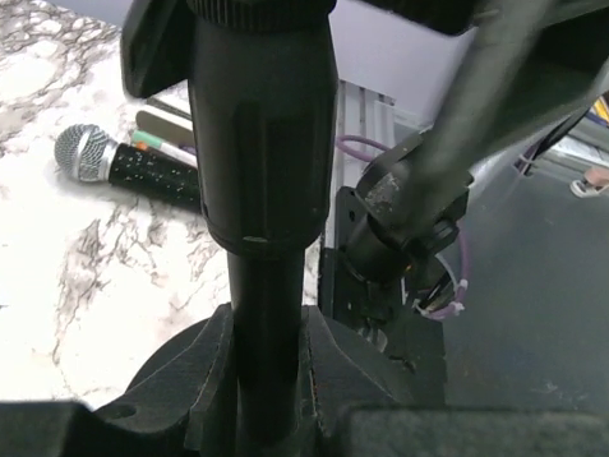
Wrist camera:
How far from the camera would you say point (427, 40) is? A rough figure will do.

650 mm

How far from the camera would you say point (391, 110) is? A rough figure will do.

707 mm

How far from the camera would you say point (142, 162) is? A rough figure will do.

447 mm

